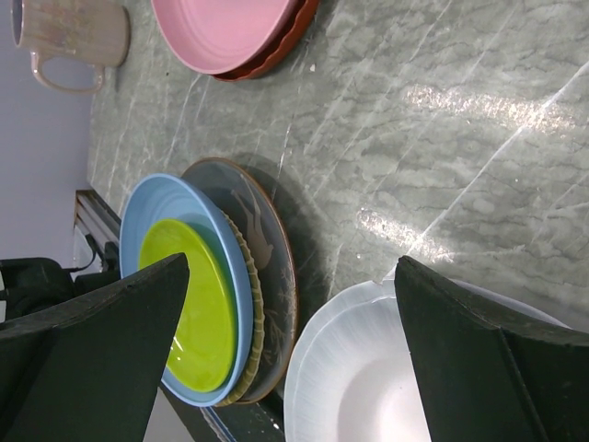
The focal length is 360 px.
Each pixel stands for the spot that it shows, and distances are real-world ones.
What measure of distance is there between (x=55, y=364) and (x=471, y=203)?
7.17 inches

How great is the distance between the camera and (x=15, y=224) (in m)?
0.64

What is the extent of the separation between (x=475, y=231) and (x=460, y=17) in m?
0.11

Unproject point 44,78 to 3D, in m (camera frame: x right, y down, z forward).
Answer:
(-0.337, -0.184, 0.468)

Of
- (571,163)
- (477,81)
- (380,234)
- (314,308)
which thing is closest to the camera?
(571,163)

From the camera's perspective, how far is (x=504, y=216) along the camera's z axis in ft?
0.57

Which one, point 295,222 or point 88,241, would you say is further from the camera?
point 88,241

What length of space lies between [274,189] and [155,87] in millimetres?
252

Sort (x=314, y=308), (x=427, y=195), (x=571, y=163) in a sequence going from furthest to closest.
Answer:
(x=314, y=308), (x=427, y=195), (x=571, y=163)

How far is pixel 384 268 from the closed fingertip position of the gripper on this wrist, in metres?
0.10

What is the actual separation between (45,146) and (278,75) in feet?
1.79

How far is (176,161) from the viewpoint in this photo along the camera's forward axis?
40.9 cm

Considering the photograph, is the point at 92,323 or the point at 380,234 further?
the point at 380,234

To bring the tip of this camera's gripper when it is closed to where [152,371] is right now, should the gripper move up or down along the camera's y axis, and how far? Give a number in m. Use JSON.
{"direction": "down", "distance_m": 0.031}

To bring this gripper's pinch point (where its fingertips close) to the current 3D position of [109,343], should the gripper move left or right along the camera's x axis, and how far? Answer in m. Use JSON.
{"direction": "left", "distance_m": 0.043}

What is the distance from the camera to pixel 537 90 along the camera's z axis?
163 mm

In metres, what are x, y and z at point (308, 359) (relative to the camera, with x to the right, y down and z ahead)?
(0.004, 0.081, 0.209)

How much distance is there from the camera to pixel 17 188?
0.62 meters

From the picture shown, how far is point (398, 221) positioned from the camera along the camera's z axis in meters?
0.22

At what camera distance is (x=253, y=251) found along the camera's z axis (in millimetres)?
301

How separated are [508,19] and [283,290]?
21.0cm

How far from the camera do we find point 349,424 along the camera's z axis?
207mm

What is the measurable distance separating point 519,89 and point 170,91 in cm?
36.2

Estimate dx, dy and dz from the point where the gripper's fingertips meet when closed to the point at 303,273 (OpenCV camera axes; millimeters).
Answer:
(6, 22, 125)

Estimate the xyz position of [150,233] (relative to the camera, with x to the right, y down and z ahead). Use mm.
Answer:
(-138, 13, 328)

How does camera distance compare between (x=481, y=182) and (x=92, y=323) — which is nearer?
(x=92, y=323)

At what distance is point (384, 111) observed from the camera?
21.9 cm
